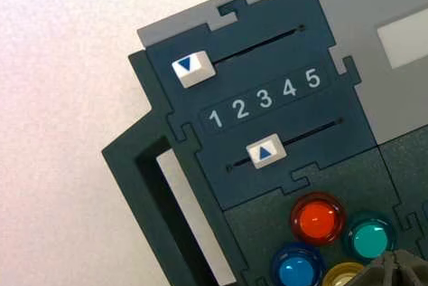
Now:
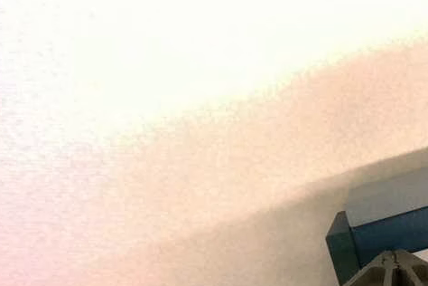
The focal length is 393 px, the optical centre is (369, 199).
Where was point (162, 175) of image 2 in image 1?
[39, 67]
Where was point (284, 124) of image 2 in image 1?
[132, 16]
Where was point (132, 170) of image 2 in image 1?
[13, 66]
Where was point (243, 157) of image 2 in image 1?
[103, 46]
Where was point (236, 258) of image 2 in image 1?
[111, 129]
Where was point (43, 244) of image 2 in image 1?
out of view
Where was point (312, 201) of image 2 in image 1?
hidden
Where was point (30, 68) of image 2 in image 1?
out of view
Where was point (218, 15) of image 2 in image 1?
out of view
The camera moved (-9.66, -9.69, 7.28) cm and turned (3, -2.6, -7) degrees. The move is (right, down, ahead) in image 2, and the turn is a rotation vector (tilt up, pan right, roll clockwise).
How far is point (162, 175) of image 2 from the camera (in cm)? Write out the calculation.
Match in image 1: (39, 67)
Lens distortion: too large to triangulate
Depth by eye ≈ 23.3 cm
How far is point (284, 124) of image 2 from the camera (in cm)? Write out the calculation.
Match in image 1: (132, 16)
Lens distortion: small
Without the rotation = (132, 16) rotated by (-3, 2.6, 7) degrees = (182, 20)
Disparity in y = 20 − 124 = -104 px
Pixels from centre = 20 − 199 = -179 px
Depth = (focal length × move down − pixels from centre × move ahead) ÷ disparity = (393 × (-9.69) − (-179) × 7.28) ÷ (-104) = (-3808.17 − (-1303.12)) ÷ (-104) = -2505.05 ÷ (-104) = 24.1 cm
